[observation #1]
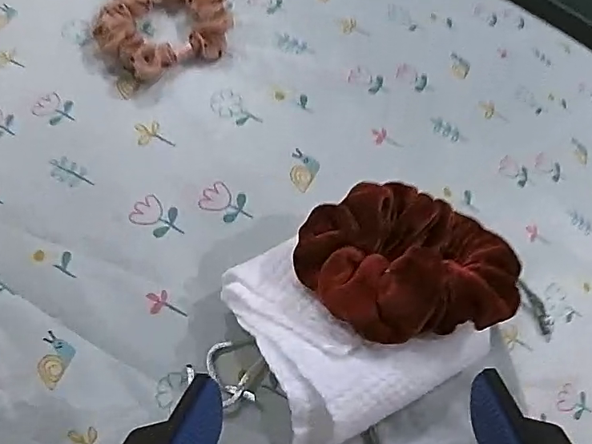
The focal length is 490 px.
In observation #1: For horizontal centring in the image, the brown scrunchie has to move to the left.
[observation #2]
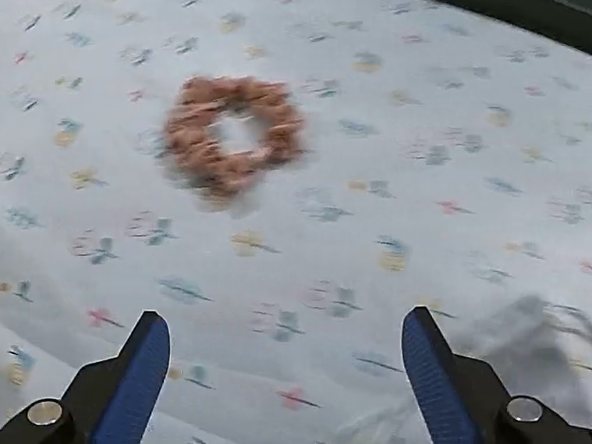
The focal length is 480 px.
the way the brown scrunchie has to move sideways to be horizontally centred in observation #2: right.
